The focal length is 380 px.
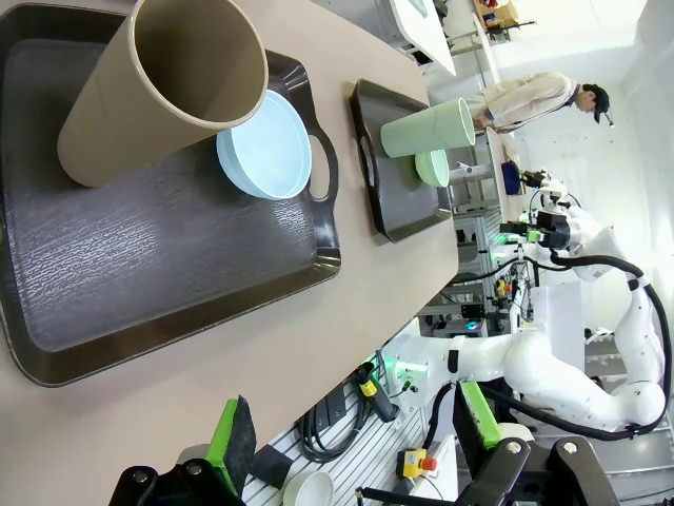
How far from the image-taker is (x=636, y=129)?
12.010 ft

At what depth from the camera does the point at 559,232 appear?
0.790 m

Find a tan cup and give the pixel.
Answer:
(170, 89)

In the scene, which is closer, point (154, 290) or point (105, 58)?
point (105, 58)

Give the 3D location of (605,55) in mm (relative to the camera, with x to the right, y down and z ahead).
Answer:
(3012, -2273, 3071)

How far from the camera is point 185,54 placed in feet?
0.663

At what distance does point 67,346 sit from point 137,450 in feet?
0.355

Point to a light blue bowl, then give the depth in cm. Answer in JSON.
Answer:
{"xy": [269, 148], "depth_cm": 36.1}

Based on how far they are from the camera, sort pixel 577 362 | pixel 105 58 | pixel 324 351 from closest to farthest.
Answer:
1. pixel 105 58
2. pixel 324 351
3. pixel 577 362

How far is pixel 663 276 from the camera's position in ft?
12.229

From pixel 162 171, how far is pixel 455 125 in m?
0.471

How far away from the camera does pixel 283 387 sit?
0.423 metres

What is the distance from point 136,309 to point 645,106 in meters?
5.565

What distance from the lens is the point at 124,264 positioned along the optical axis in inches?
10.86

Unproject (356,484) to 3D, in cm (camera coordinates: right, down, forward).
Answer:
(4.7, 52.0, 77.5)

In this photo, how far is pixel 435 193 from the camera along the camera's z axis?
0.910 meters

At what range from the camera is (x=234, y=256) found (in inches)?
14.79

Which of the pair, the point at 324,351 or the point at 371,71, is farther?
the point at 371,71

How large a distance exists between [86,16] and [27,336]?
256mm
